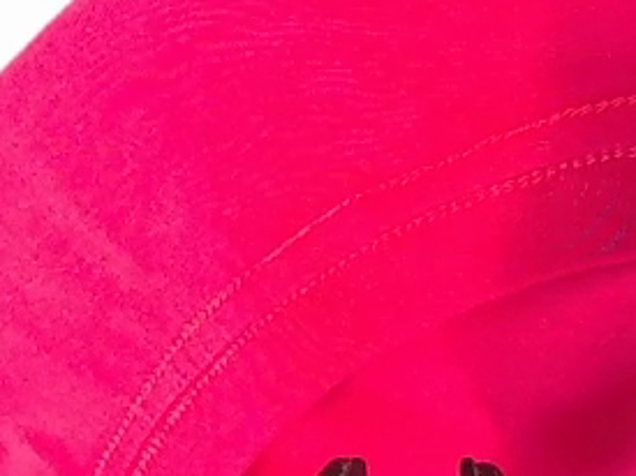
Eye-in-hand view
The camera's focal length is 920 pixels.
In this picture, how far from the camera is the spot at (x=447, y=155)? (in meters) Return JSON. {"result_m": 0.151}
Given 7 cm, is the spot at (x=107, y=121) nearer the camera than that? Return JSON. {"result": false}
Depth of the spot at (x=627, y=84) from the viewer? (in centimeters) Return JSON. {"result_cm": 14.1}
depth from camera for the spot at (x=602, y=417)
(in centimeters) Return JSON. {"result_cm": 17.2}
